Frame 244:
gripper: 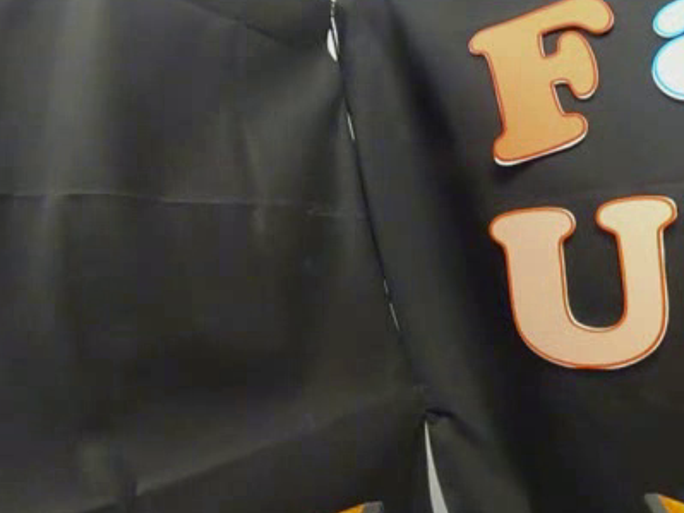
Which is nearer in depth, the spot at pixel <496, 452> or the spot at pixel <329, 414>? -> spot at pixel <329, 414>
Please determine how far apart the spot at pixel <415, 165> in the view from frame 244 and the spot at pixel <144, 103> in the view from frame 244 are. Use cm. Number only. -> 60
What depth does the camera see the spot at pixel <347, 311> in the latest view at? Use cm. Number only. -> 106
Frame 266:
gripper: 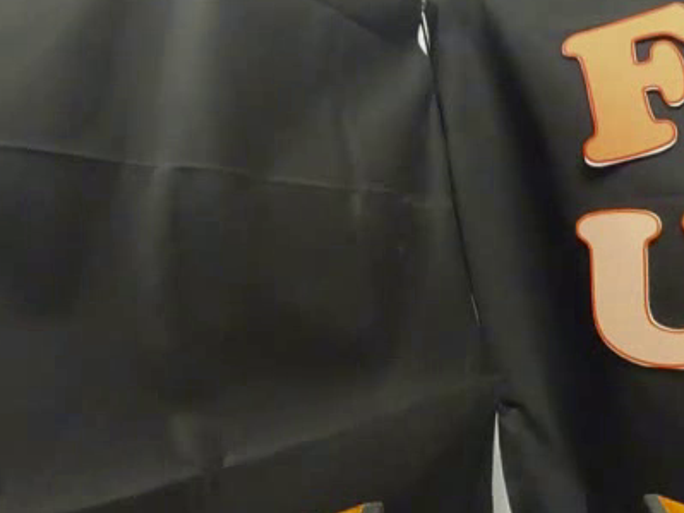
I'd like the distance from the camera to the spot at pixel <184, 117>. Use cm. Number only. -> 67
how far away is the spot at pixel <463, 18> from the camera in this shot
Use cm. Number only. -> 119
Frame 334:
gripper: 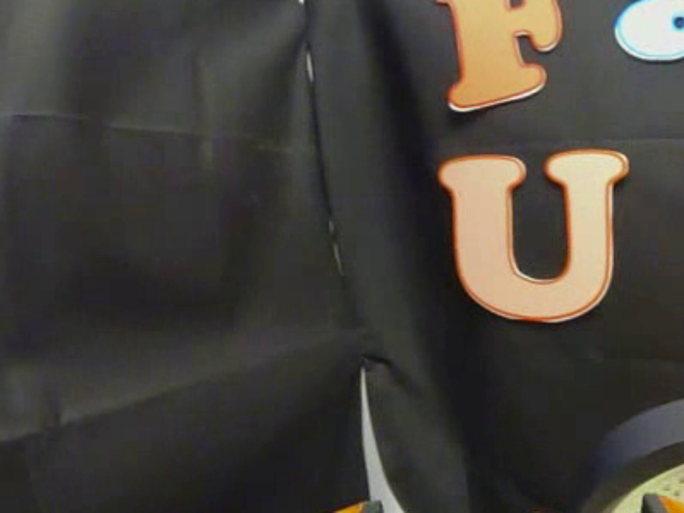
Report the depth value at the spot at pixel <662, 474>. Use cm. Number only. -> 31
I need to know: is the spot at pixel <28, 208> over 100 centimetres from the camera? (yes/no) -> No
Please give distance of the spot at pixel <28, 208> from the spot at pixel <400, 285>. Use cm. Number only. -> 76
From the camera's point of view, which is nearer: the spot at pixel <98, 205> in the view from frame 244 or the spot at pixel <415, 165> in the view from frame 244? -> spot at pixel <98, 205> in the view from frame 244
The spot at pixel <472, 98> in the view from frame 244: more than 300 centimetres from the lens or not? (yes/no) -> No
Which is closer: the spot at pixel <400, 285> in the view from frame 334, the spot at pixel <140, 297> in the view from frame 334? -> spot at pixel <140, 297> in the view from frame 334
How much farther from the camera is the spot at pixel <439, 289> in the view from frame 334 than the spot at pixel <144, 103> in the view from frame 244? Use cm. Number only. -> 37
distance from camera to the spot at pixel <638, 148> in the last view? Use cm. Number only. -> 79
